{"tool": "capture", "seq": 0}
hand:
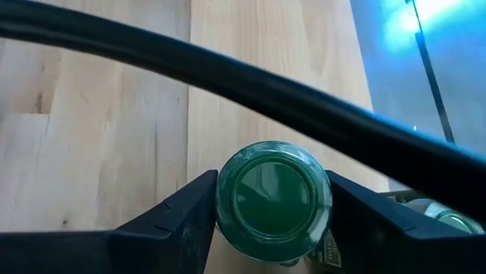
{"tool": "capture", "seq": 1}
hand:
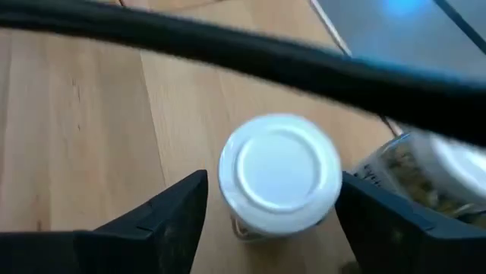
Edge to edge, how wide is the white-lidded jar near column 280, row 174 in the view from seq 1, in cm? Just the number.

4.6

